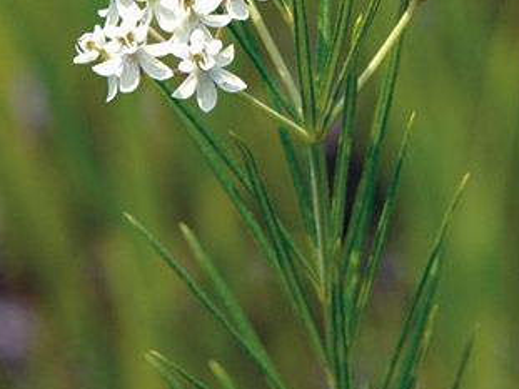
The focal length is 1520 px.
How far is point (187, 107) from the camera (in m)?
0.190
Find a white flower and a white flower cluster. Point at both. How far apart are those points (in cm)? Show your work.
White flower: at (132, 57), depth ≈ 19.2 cm
White flower cluster: at (169, 19), depth ≈ 18.9 cm
Difference in the image plane ≈ 0.7 cm
Depth difference = 19.2 - 18.9 = 0.3 cm
Total distance = sqrt(difference in the image plane^2 + depth difference^2) = sqrt(0.7^2 + 0.3^2) = 0.8 cm
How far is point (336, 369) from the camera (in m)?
0.208
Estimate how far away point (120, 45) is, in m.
0.191
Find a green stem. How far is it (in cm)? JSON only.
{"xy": [379, 55], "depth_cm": 19.2}
